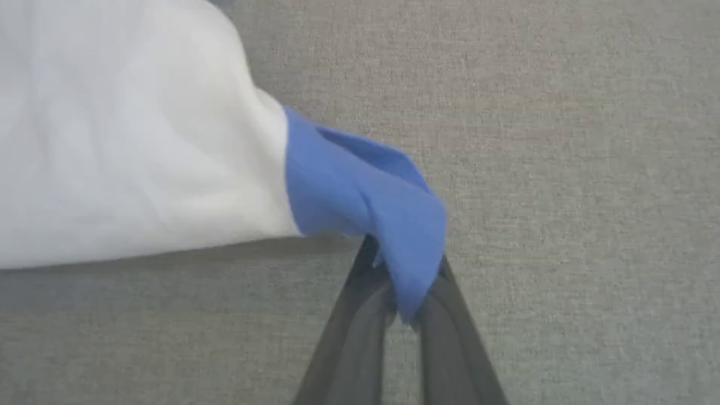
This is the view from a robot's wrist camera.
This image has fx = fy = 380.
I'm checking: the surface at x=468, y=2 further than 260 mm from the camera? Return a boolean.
False
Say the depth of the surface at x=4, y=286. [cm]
15.8 cm
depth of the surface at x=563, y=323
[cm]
14.0 cm
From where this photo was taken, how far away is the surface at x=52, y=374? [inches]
5.7 in
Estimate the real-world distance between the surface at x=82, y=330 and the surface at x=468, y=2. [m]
0.234 m
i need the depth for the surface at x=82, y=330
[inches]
5.9 in
